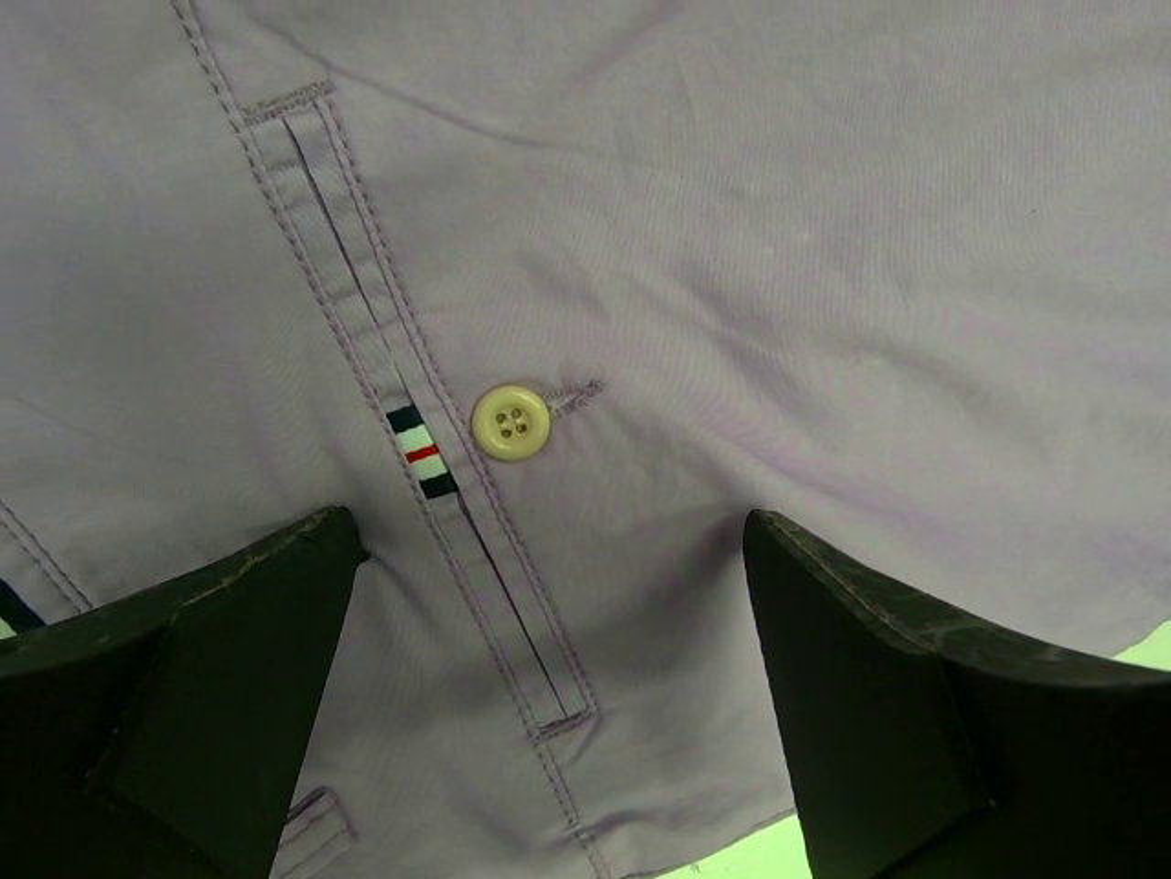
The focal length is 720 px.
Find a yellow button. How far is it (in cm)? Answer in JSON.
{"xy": [509, 420], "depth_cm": 14.5}
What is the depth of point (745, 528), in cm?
15.3
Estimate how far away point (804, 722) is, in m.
0.112
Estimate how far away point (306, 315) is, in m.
0.138
